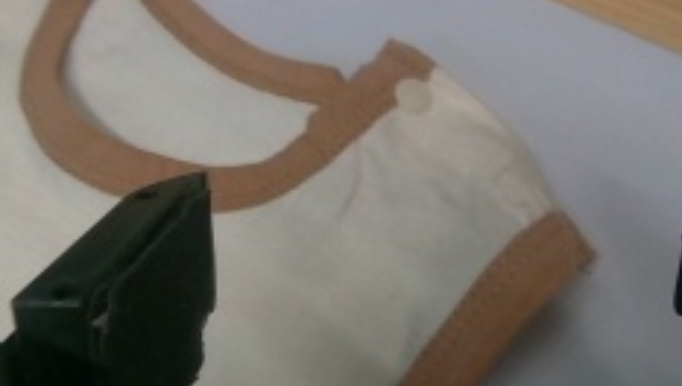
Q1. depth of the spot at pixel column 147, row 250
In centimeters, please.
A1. 7 centimeters

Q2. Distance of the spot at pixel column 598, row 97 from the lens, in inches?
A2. 6 inches

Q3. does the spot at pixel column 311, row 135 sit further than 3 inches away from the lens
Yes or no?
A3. Yes

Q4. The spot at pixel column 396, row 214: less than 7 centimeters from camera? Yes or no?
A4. No

